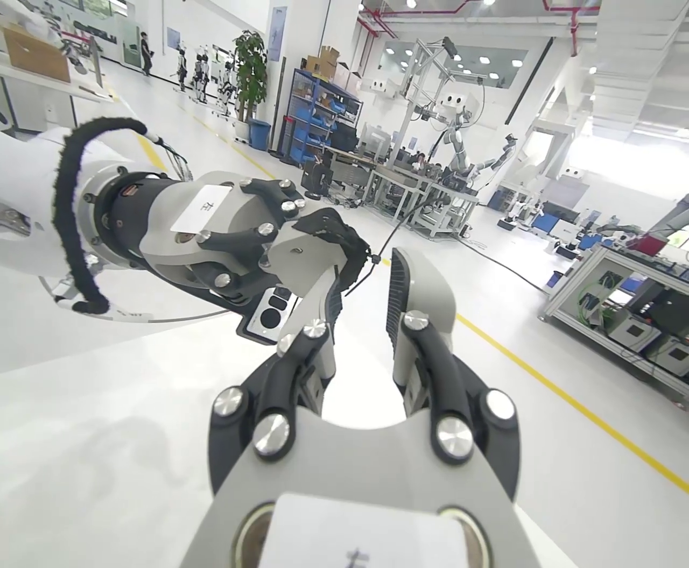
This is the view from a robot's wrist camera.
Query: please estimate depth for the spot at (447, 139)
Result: About 3.45 meters.
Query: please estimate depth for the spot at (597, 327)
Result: About 2.52 meters.
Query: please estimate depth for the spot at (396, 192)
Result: About 4.37 meters.
